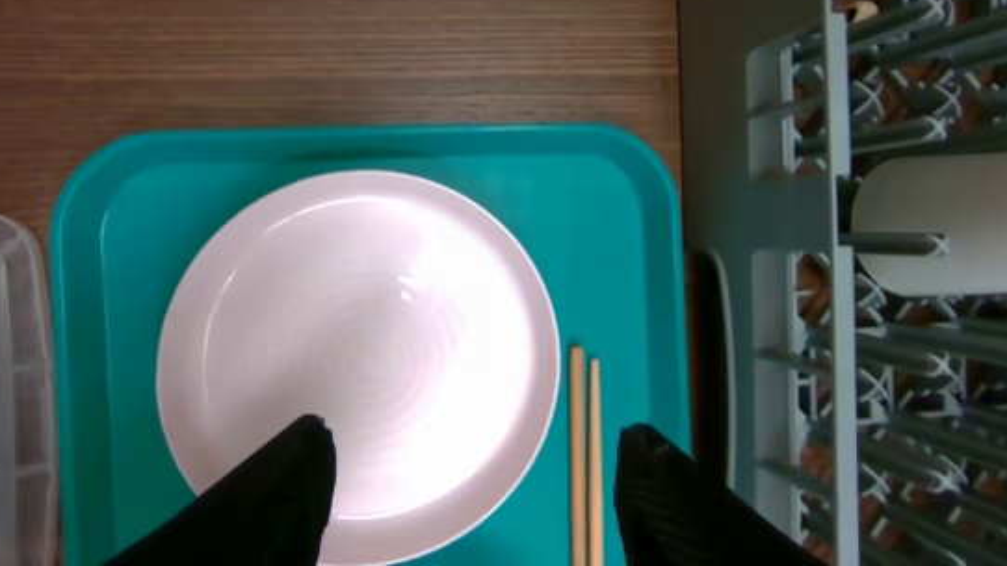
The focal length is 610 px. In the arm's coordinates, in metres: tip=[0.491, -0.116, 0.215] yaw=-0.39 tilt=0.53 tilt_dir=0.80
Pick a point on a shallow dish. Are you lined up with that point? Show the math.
Shallow dish: at (357, 346)
Going straight down, the gripper lands at: (384, 312)
Offset right in the image ≈ -0.013 m
Offset up in the image ≈ -0.016 m
Image right, in the arm's axes = (cos(yaw), sin(yaw)) = (cos(-0.39), sin(-0.39)) = (0.925, -0.380)
Image up, in the arm's axes = (-sin(yaw), cos(yaw)) = (0.380, 0.925)
Move = offset right * image right + offset up * image up = -0.013 * (0.925, -0.380) + (-0.016) * (0.380, 0.925) = (-0.018, -0.010) m
Goal = tip + move = (0.491, -0.116) + (-0.018, -0.010) = (0.473, -0.126) m
Length of the move = sqrt((-0.018)^2 + (-0.010)^2) = 0.021 m
Lined up (within 0.02 m)? 0.021 >= 0.02, so no
